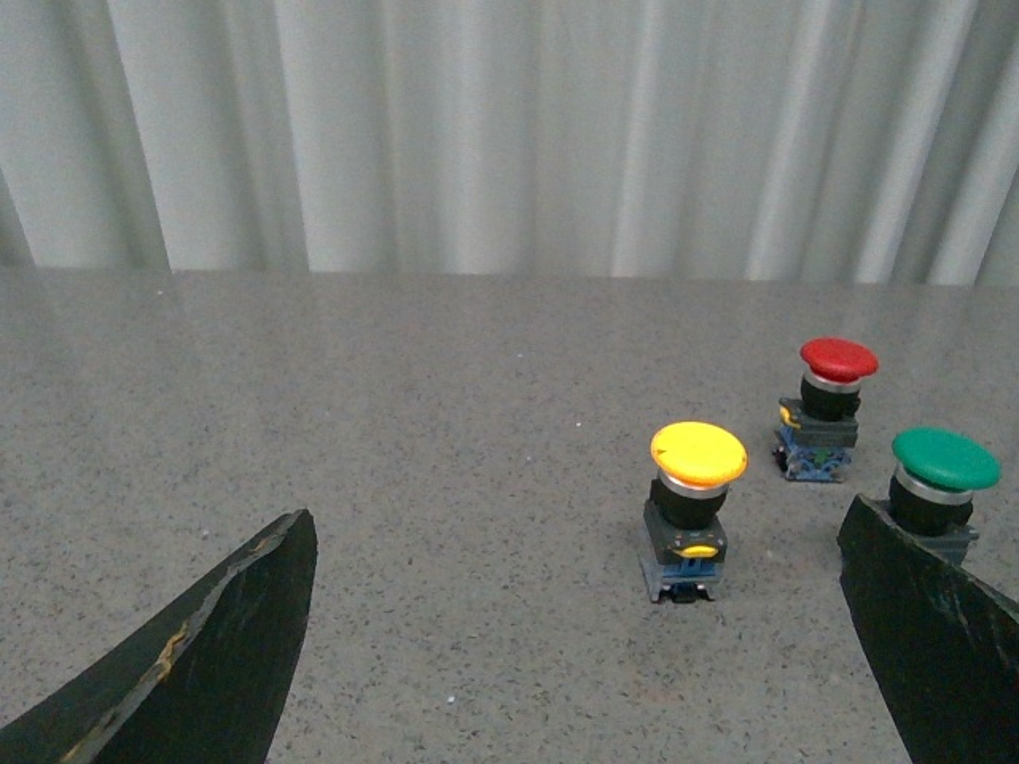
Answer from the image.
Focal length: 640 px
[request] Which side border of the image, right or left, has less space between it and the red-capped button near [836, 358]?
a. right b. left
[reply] a
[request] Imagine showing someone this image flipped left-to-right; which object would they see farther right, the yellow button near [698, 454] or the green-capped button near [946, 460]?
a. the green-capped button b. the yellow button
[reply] b
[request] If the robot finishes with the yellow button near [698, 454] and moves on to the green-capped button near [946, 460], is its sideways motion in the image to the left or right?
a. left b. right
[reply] b
